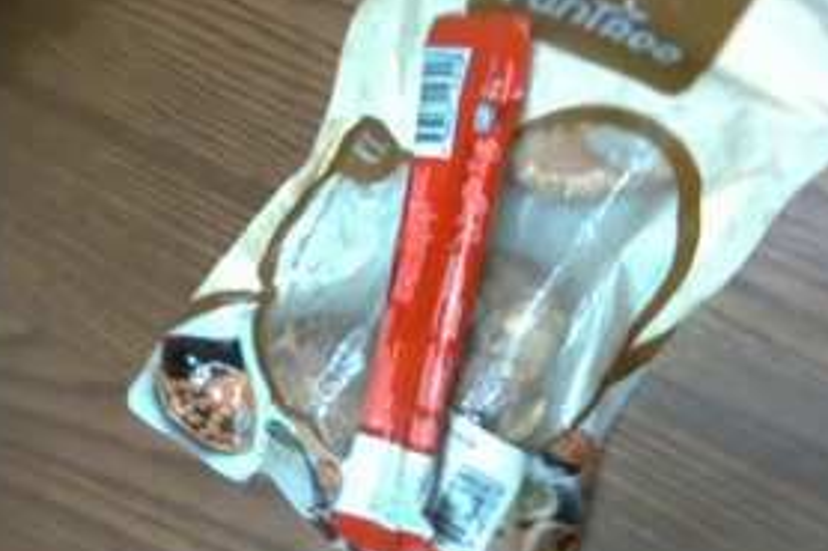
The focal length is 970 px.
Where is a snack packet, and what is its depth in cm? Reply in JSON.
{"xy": [734, 37], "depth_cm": 25.9}
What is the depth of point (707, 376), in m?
0.276
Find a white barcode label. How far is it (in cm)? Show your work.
Position in the image: (445, 67)
Endpoints: (434, 156), (448, 49)
Apparent size = √((448 - 434)² + (156 - 49)²) = 108 px
True size ≈ 3.1 cm
Depth = focal length · true size / apparent size = 970 · 3.1 / 108 = 27.8 cm
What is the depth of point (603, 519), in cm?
28.8
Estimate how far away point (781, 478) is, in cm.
26.7
